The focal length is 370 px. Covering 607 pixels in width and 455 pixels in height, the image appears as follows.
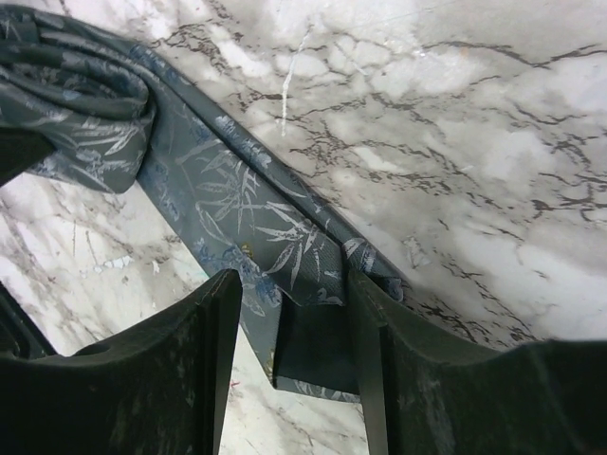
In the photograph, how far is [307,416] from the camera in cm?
18.5

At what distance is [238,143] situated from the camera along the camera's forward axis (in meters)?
0.164

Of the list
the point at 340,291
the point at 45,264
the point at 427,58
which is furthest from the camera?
the point at 45,264

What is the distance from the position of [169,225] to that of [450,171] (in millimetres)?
155

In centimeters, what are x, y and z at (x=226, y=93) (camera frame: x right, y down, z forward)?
(-3.7, -6.2, 16.9)

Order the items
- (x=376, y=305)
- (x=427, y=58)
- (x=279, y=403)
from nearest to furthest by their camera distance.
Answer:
(x=376, y=305) < (x=427, y=58) < (x=279, y=403)

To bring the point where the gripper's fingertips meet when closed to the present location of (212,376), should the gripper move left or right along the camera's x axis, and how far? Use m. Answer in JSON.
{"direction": "left", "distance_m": 0.021}

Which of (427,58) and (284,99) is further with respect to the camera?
(284,99)

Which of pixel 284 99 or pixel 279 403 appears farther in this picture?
pixel 279 403

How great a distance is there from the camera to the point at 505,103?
11.2 cm

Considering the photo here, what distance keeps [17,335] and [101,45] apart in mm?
343

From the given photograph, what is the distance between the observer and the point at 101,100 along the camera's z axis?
0.165 m

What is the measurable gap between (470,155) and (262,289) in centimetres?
10.1

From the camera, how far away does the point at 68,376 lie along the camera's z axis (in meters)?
0.044

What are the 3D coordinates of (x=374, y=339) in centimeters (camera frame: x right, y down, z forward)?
(1.6, 2.6, 8.8)

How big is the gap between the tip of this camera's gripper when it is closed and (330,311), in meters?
0.022

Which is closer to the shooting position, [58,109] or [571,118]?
[571,118]

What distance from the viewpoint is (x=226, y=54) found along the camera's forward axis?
0.164m

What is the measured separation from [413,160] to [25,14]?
0.185 meters

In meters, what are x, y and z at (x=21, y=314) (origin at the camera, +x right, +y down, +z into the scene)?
(-0.290, 0.086, 0.373)

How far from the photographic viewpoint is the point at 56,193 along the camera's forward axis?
0.278 m

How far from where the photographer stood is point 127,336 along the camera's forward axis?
0.081 m

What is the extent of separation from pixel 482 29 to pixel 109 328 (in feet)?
0.964

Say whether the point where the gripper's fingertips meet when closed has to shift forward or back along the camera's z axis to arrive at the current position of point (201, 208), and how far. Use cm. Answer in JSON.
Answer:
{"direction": "forward", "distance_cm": 3.0}

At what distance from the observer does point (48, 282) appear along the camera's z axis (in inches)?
12.59

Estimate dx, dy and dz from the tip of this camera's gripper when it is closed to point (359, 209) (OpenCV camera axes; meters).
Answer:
(0.027, -0.027, -0.004)

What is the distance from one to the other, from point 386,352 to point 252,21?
0.141 meters
